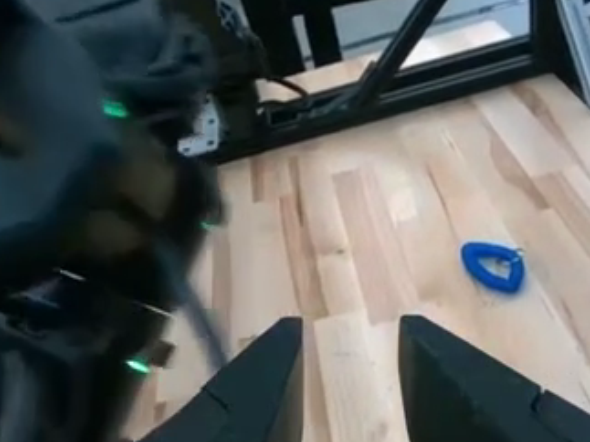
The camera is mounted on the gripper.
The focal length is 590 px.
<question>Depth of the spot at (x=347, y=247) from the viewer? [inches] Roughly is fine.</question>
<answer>About 21 in</answer>
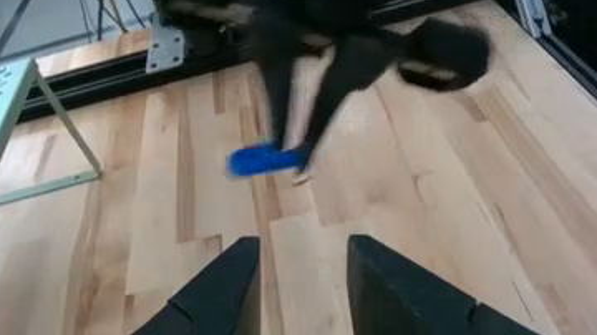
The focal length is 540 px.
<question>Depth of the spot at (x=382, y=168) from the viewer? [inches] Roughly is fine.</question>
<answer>About 20 in</answer>
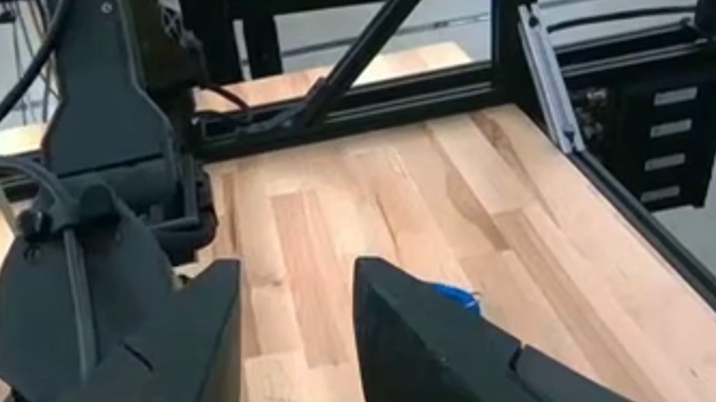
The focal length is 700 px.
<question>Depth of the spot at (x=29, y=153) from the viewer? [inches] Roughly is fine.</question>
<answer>About 30 in</answer>
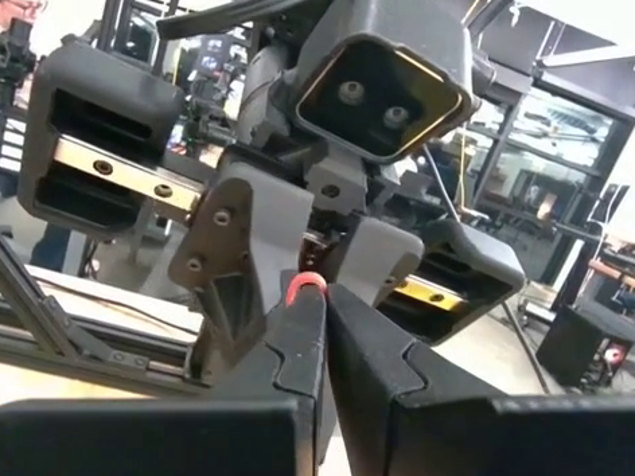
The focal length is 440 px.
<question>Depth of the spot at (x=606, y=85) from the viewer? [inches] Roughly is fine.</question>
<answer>About 190 in</answer>
